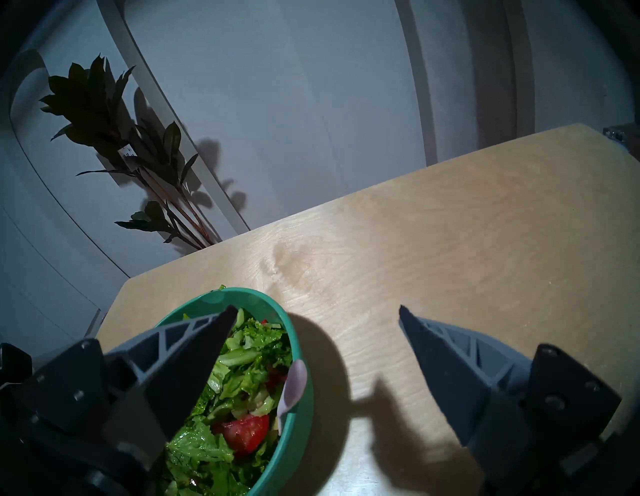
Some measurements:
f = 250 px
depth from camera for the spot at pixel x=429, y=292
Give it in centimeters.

It's 27 centimeters away.

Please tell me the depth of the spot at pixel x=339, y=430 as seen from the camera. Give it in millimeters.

Roughly 208 millimeters from the viewpoint.

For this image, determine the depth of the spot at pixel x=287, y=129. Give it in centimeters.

It's 142 centimeters away.

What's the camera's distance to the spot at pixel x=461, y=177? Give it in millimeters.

That's 399 millimeters.

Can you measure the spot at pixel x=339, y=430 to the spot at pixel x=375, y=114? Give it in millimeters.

I'd say 1386 millimeters.

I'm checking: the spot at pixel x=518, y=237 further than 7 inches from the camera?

Yes.

